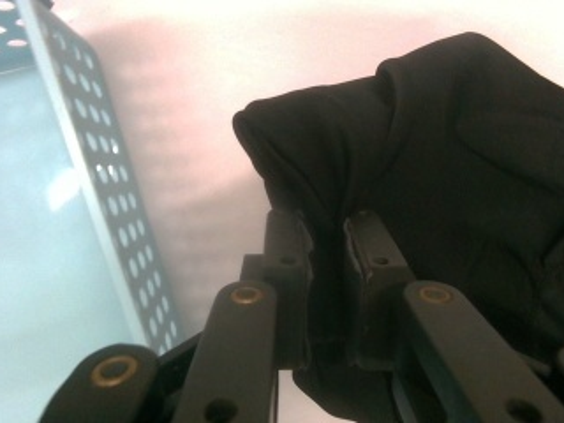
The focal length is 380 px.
The point at <173, 53> closer than the point at <471, 249>?
[1] Yes [2] No
2
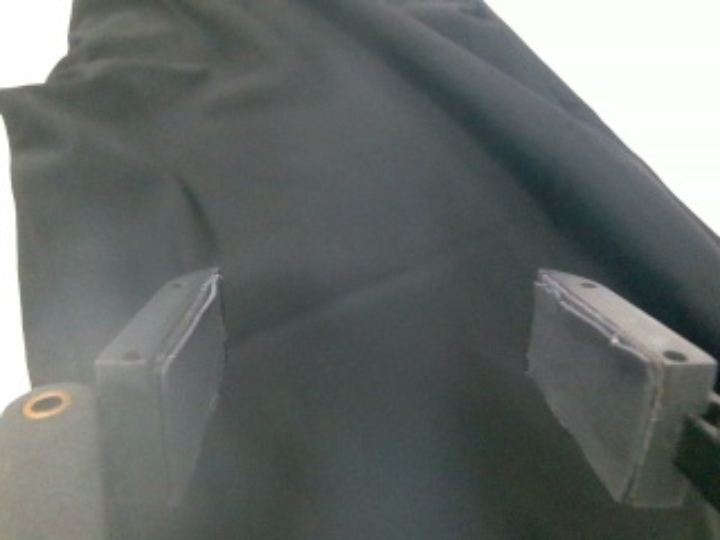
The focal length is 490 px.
The point at <14, 482> closer than the point at <705, 95>?
[1] No [2] Yes
2
